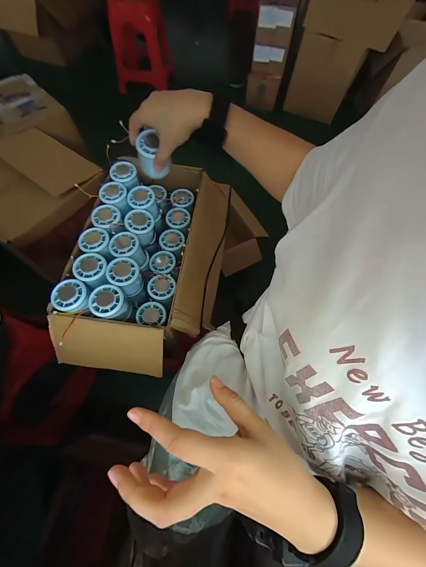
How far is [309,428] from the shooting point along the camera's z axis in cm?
22.8

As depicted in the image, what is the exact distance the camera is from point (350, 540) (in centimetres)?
18.3

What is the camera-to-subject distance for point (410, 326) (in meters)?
0.146

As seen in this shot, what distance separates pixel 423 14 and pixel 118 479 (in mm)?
2844

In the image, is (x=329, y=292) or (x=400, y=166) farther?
(x=329, y=292)

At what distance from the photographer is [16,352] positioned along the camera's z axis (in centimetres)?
61.4

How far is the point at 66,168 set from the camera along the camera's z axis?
86.7cm

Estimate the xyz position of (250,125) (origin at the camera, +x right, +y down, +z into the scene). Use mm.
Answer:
(51, -218, 336)

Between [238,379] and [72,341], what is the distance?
282mm

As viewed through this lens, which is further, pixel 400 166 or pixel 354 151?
pixel 354 151

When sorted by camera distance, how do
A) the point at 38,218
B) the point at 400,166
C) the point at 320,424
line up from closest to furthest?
the point at 400,166, the point at 320,424, the point at 38,218

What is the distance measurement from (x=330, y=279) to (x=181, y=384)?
314 millimetres

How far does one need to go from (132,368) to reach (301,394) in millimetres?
329

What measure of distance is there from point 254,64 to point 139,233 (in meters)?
1.966

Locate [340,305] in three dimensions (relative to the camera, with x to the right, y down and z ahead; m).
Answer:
(0.092, 0.015, 0.175)

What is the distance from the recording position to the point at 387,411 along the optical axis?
17.2 cm

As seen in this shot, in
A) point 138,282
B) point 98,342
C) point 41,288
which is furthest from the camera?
point 41,288

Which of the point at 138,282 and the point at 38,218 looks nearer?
the point at 138,282

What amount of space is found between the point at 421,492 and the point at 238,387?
205 mm

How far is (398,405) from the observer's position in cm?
16.6

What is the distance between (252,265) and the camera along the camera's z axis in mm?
1091

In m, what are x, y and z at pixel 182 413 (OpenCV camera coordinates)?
(-0.045, 0.195, 0.365)

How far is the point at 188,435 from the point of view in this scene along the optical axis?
187mm
